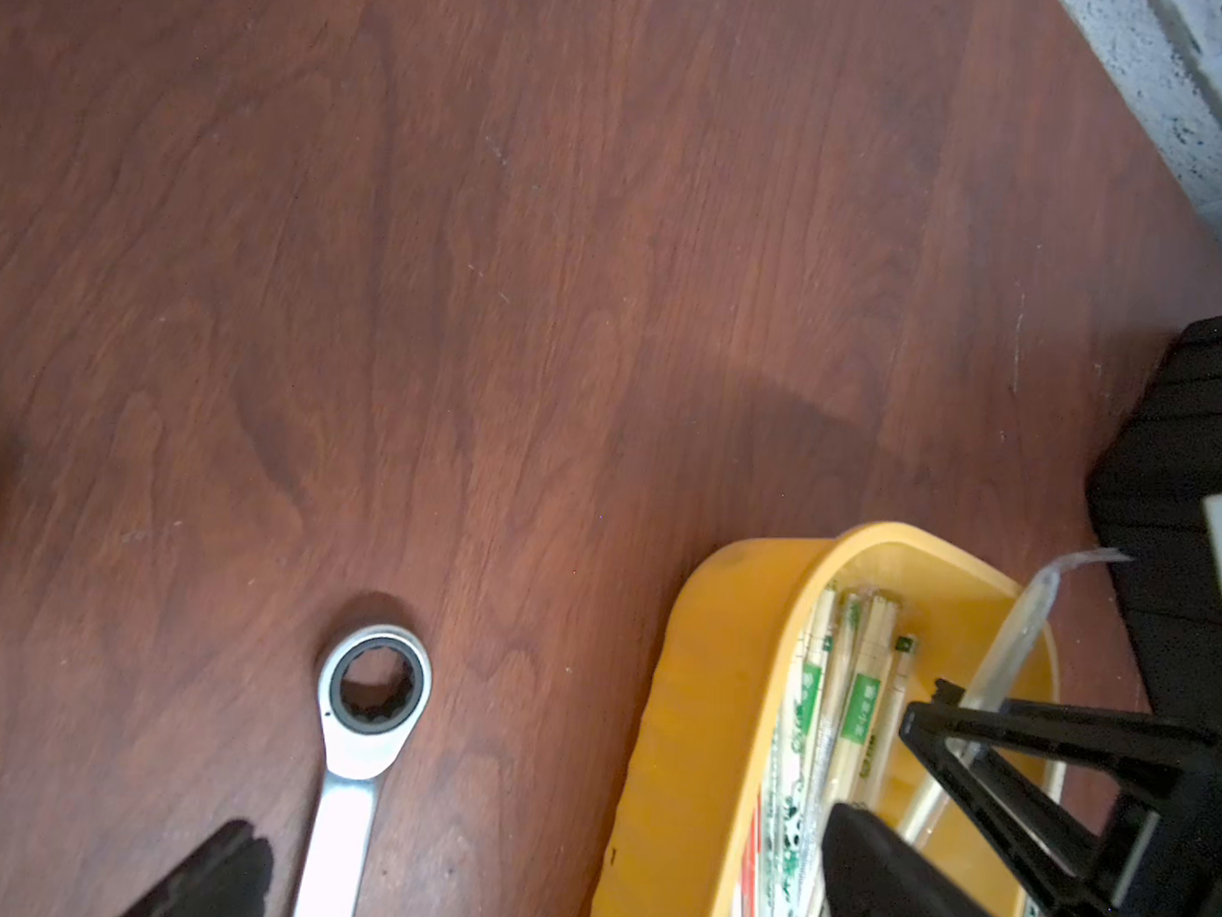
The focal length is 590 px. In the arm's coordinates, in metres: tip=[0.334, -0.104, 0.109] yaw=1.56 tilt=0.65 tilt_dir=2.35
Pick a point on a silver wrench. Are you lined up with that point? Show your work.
Silver wrench: pixel (360, 712)
Spot straight below the gripper: (419, 670)
Gap right in the image ≈ -0.016 m
Gap up in the image ≈ -0.010 m
Image right, in the arm's axes = (cos(yaw), sin(yaw)) = (cos(1.56), sin(1.56)) = (0.011, 1.000)
Image up, in the arm's axes = (-sin(yaw), cos(yaw)) = (-1.000, 0.011)
Move = gap right × image right + gap up × image up = -0.016 × (0.011, 1.000) + (-0.010) × (-1.000, 0.011) = (0.010, -0.016) m
New position = tip + move = (0.334, -0.104) + (0.010, -0.016) = (0.344, -0.120) m
Length of the move = √(0.010² + (-0.016)²) = 0.019 m
Lined up (within 0.02 m)? 0.019 < 0.02, so yes
